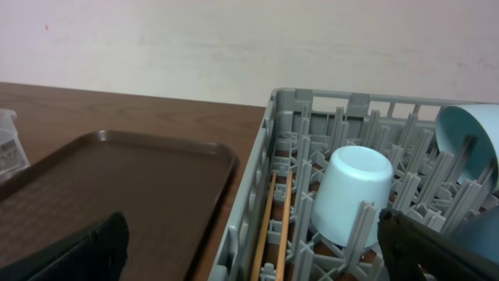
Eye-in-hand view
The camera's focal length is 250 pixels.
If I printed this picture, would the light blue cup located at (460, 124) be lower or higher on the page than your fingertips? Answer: higher
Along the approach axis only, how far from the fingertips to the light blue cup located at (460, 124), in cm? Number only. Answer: 25
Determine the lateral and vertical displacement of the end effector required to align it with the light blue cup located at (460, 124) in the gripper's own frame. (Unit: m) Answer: 0.29 right, 0.05 down
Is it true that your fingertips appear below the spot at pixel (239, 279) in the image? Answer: no
